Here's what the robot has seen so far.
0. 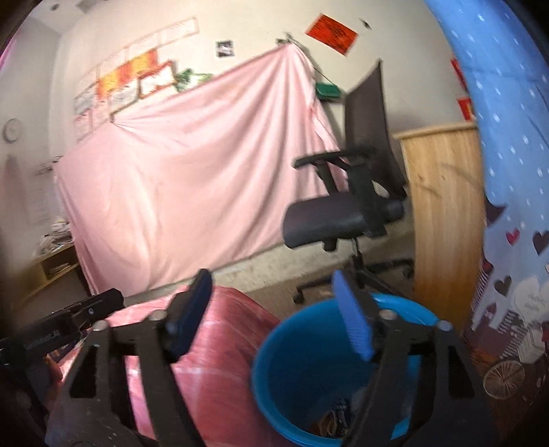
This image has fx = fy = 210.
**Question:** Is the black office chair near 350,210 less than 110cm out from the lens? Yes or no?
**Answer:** Yes.

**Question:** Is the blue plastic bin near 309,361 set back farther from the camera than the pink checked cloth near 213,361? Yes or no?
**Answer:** Yes.

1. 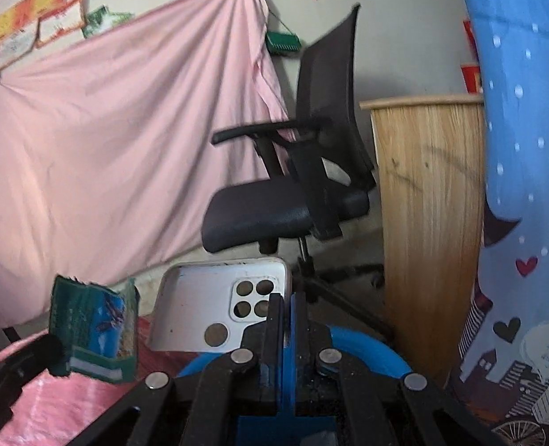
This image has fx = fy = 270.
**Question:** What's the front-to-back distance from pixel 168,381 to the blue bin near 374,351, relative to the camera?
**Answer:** Roughly 20.2cm.

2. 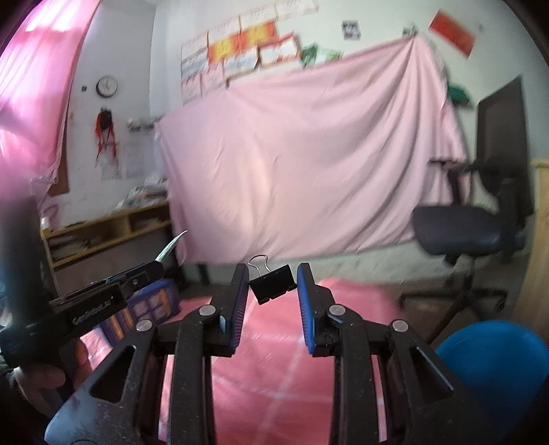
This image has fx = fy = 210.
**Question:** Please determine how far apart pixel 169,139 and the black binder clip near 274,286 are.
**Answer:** Roughly 157.3cm.

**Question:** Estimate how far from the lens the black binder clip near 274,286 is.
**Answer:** Roughly 12.2cm.

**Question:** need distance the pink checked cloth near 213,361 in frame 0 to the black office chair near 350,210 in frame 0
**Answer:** Roughly 60.3cm.

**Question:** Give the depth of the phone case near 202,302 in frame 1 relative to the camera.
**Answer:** Roughly 13.9cm.

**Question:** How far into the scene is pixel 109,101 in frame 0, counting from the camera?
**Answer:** Roughly 98.8cm.

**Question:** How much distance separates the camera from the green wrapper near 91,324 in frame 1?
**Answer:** Roughly 13.0cm.

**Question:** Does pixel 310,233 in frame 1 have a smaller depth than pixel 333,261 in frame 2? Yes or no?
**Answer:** Yes.

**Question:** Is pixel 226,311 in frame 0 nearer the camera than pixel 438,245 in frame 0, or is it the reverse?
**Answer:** Pixel 226,311 in frame 0.

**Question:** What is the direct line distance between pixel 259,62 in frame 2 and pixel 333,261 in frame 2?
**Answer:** Roughly 135.3cm.

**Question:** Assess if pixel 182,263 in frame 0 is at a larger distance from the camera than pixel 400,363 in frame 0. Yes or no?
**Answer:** Yes.

